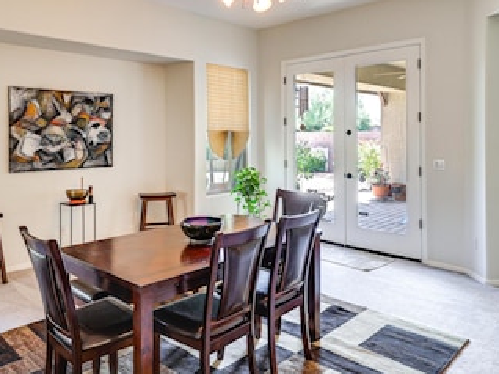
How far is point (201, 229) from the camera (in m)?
2.538
